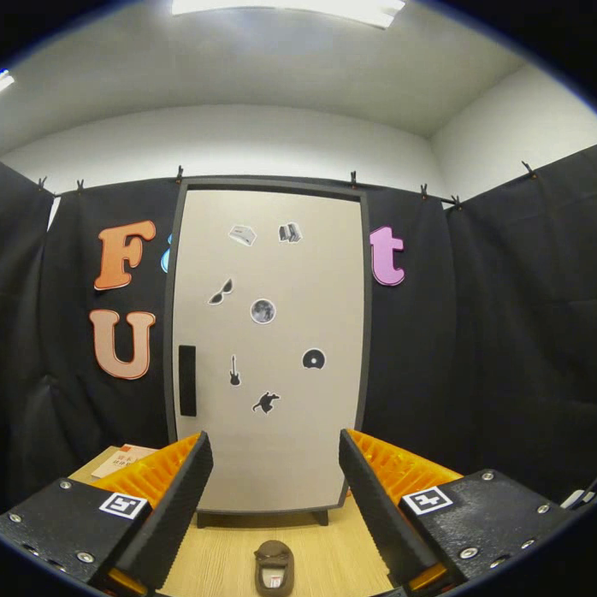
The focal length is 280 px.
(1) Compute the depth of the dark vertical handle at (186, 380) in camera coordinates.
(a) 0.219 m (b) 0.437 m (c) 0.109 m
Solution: (b)
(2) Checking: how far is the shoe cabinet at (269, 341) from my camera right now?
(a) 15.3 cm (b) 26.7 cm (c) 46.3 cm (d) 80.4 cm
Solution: (c)
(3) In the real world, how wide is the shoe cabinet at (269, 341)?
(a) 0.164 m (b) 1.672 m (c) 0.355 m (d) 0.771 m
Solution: (c)
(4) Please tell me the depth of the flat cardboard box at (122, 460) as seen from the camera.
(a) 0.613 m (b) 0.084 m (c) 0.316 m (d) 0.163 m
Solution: (a)
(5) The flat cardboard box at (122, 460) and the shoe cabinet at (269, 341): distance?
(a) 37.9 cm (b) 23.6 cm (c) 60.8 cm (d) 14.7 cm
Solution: (c)
